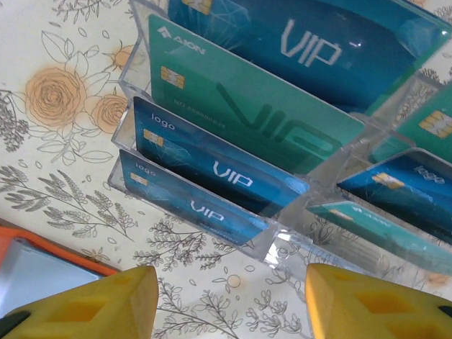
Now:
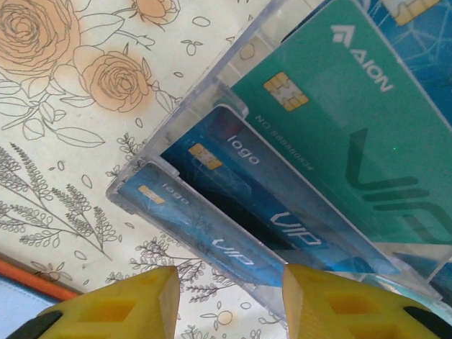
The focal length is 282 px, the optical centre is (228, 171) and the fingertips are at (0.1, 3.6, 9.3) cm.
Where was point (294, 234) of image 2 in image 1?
[235, 181]
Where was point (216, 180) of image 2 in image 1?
[170, 153]
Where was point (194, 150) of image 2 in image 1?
[146, 135]
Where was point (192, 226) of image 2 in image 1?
[173, 197]
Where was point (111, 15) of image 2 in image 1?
[101, 73]
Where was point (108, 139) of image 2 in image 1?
[114, 154]
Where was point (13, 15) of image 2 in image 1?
[47, 91]
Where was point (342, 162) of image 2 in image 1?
[230, 111]
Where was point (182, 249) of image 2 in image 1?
[184, 225]
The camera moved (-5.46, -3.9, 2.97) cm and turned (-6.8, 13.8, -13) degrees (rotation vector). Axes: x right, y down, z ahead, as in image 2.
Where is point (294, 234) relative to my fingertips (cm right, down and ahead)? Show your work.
Match in image 1: (235, 181)
Lens distortion: small
Without the rotation = (235, 181) rotated by (6.8, -13.8, 13) degrees = (168, 141)
Parallax in x = 168 - 294 = -126 px
Pixels from centre = 168 - 228 = -60 px
Depth = (focal length × move right - pixels from centre × move ahead) / parallax = (282 × (-5.46) - (-60) × 2.97) / (-126) = (-1539.72 - (-178.2)) / (-126) = -1361.52 / (-126) = 10.8 cm
Right of the camera = (x - centre x) × depth / focal length = (294 - 228) × 10.8 / 282 = 2.5 cm
Down from the camera = (y - centre y) × depth / focal length = (234 - 171) × 10.8 / 282 = 2.4 cm
Offset = (right, down, depth) - fingertips = (2.5, 2.4, 10.8) - (0.1, 3.6, 9.3) = (2.4, -1.2, 1.5) cm
If I closed now, would that point be between the fingertips? no
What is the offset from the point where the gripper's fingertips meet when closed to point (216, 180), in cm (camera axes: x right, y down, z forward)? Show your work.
Match in image 1: (170, 153)
Lens distortion: small
Without the rotation = (170, 153) rotated by (6.8, -13.8, 13) degrees = (103, 94)
Parallax in x = 103 - 216 = -113 px
Pixels from centre = 103 - 228 = -125 px
Depth = (focal length × move right - pixels from centre × move ahead) / parallax = (282 × (-5.46) - (-125) × 2.97) / (-113) = (-1539.72 - (-371.25)) / (-113) = -1168.47 / (-113) = 10.3 cm
Right of the camera = (x - centre x) × depth / focal length = (216 - 228) × 10.3 / 282 = -0.4 cm
Down from the camera = (y - centre y) × depth / focal length = (180 - 171) × 10.3 / 282 = 0.3 cm
Offset = (right, down, depth) - fingertips = (-0.4, 0.3, 10.3) - (0.1, 3.6, 9.3) = (-0.5, -3.3, 1.0) cm
If I closed now, would that point be between the fingertips? no
